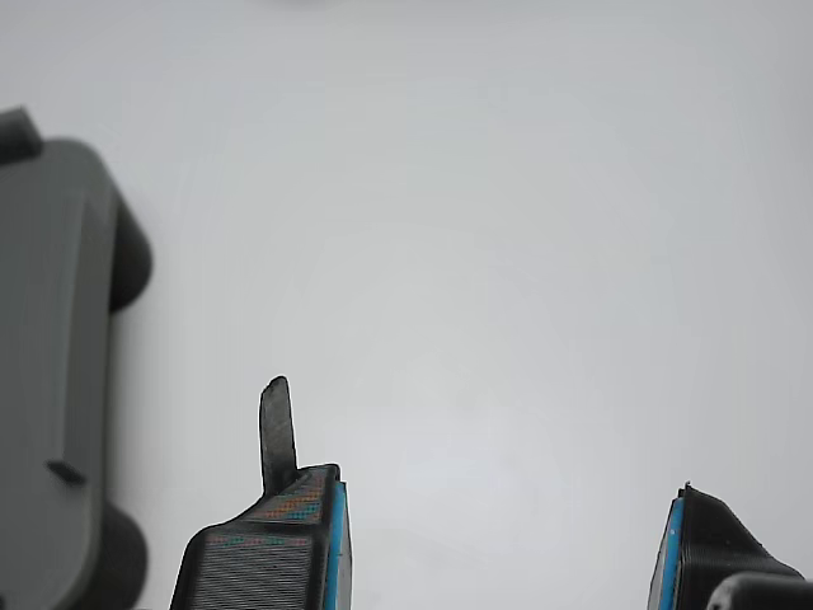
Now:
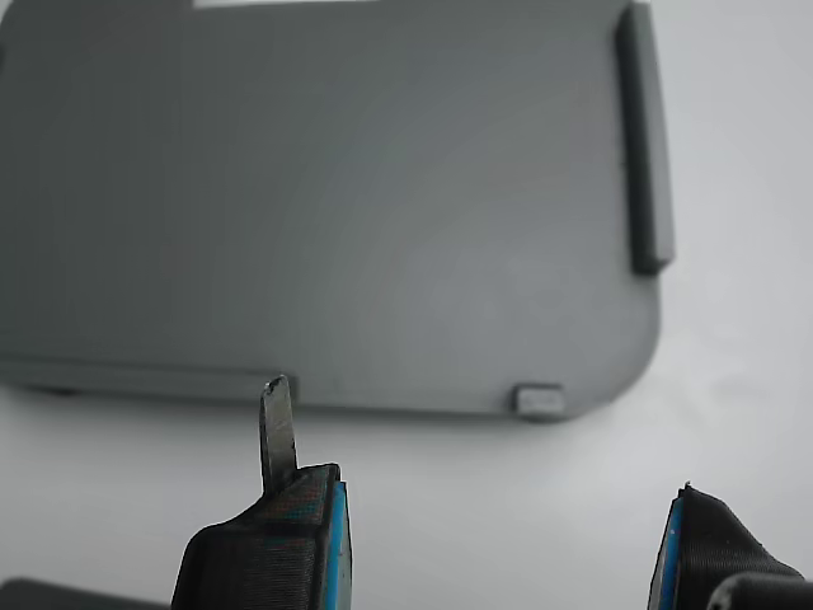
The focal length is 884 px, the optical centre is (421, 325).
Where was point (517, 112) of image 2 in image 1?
[1, 329]
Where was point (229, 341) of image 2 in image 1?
out of view
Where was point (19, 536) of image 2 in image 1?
out of view
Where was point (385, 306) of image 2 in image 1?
out of view
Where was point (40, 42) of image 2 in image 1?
out of view
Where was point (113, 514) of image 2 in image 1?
out of view
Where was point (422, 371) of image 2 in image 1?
out of view
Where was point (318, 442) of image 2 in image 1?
out of view
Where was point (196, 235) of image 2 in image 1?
out of view
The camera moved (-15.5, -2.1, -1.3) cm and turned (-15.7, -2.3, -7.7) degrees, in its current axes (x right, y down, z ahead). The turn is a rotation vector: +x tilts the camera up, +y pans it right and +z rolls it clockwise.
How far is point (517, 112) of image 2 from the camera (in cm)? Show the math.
Same point in image 1: (1, 329)
Lens distortion: too large to triangulate
Depth ≈ 26.8 cm
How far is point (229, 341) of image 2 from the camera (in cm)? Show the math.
Same point in image 1: out of view, so can't triangulate
Depth ≈ 26.1 cm
